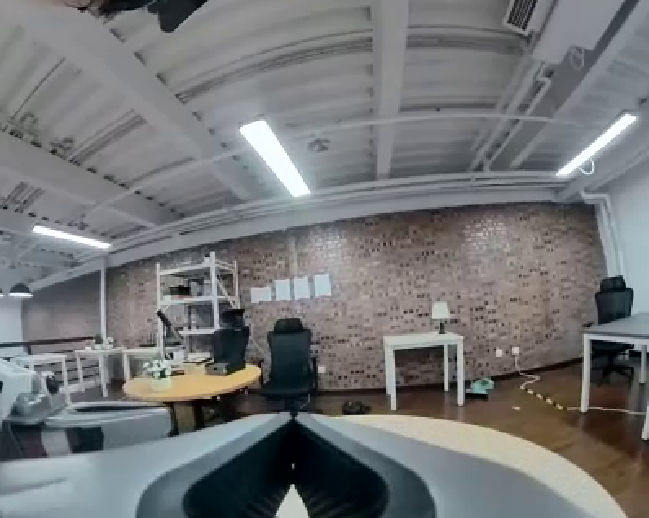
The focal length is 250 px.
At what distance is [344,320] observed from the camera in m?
3.100

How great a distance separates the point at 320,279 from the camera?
3.249 meters

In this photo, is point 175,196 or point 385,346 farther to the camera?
point 175,196

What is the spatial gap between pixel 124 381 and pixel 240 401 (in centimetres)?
258.6

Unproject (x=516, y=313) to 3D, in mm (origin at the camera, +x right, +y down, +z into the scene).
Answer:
(2527, 636, 2772)

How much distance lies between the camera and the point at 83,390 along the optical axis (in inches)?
101.46

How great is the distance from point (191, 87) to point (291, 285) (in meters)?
2.500

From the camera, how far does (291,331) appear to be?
2637mm

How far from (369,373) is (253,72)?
3370 millimetres

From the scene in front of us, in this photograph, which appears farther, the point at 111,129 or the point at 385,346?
the point at 385,346

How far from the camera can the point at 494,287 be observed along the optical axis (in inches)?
113.63

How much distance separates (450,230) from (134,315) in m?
5.224

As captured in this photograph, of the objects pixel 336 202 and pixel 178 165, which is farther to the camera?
pixel 336 202

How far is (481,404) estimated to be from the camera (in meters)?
2.078

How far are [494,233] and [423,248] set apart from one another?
103.7 centimetres

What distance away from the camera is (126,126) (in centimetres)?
176.9

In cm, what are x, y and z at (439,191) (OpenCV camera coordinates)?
(151.6, -91.0, 313.2)

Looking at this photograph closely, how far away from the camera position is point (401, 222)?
3.238 metres

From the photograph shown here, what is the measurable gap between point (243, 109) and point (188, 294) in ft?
8.078

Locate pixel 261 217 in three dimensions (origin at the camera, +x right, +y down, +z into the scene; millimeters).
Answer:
(-893, -612, 3462)

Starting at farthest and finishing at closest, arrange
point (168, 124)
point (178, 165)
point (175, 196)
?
point (175, 196) → point (178, 165) → point (168, 124)

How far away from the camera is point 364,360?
2.961 metres

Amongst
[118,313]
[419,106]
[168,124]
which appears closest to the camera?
[168,124]
